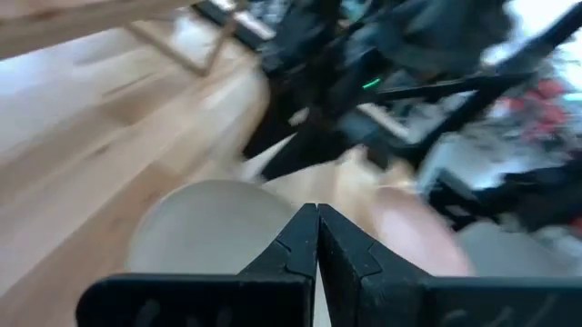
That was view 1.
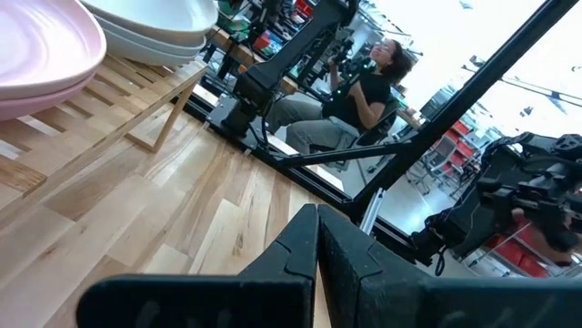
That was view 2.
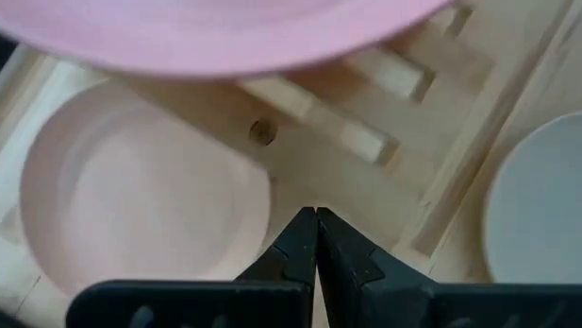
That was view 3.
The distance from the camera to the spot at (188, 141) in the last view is 27 centimetres.
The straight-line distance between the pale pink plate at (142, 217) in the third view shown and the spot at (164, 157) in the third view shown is 6 centimetres.
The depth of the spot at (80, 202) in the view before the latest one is 33 centimetres.
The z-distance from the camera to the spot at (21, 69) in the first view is 29 centimetres.
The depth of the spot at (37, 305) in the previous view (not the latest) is 24 centimetres.
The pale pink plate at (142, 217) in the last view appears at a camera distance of 26 centimetres.
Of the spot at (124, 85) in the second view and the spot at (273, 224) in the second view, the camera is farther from the spot at (273, 224) in the second view.
